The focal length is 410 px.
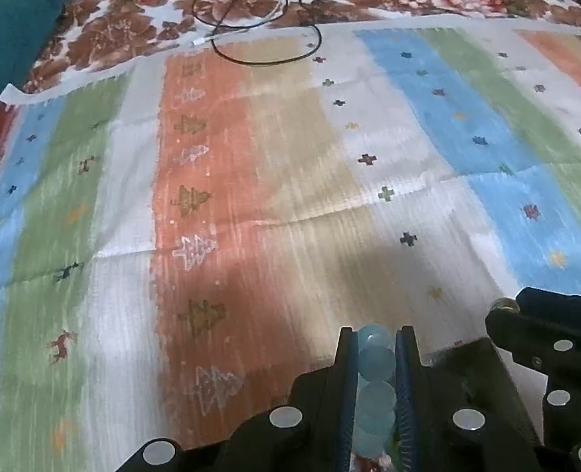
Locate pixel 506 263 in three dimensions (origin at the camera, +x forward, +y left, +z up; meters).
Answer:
(0.323, -0.189, -0.024)

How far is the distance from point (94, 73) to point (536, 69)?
760 mm

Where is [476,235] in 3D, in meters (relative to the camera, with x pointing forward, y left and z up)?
(0.344, -0.168, 0.001)

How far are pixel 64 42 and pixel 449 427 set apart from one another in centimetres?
92.4

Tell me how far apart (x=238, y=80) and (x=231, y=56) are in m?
0.08

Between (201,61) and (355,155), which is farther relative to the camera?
(201,61)

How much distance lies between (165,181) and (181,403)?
23.9 centimetres

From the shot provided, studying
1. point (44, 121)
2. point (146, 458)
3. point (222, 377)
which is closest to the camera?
point (146, 458)

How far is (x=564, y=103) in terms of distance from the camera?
48.8 centimetres

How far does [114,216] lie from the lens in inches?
15.72

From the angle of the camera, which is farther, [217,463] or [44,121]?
[44,121]

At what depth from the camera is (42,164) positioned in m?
0.48

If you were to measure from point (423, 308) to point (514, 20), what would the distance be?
725 millimetres

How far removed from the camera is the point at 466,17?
2.236 ft

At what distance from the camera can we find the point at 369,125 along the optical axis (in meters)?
0.46

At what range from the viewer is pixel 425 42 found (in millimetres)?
607

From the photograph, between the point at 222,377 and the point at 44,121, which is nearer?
the point at 222,377

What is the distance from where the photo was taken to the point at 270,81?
0.54 m

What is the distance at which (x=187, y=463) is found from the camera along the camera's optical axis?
70 millimetres

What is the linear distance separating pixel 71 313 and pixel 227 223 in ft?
0.56

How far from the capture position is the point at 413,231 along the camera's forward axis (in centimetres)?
35.7

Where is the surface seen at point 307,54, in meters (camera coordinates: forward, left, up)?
(0.579, -0.016, 0.275)

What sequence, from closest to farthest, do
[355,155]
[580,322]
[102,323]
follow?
1. [580,322]
2. [102,323]
3. [355,155]
